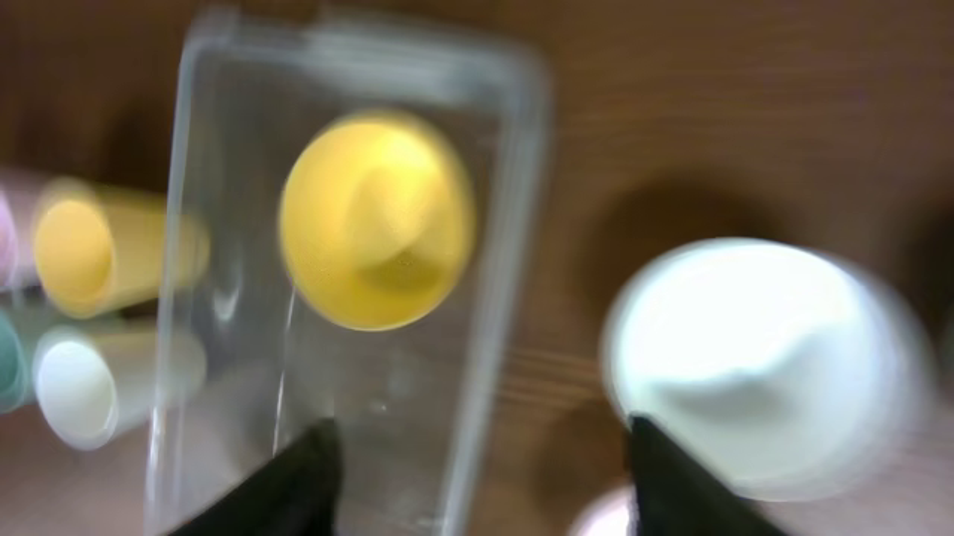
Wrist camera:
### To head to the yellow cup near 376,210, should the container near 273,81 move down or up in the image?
down

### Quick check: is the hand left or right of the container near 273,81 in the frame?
right

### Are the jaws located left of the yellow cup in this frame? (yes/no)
no

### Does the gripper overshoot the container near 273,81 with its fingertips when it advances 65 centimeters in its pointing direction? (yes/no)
yes

